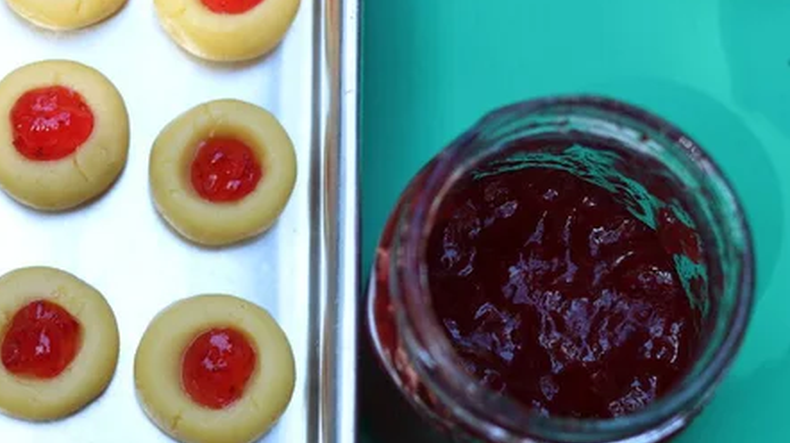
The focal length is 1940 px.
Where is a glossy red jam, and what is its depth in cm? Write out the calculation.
Position in the image: (560, 293)
Opposite edges: (442, 204), (674, 383)
Size in the image = √((674 − 442)² + (383 − 204)²) = 293 px
True size ≈ 5.9 cm
Distance = focal length × true size / size in the image = 1940 × 5.9 / 293 = 39.1 cm
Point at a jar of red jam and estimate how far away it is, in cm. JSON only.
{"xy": [553, 300], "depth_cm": 39.1}
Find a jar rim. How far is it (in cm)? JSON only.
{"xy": [501, 406], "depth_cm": 35.3}
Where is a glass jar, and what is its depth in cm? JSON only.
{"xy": [494, 422], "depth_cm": 36.1}
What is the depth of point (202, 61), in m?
0.45
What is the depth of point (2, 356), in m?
0.43
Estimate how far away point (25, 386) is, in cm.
42.8
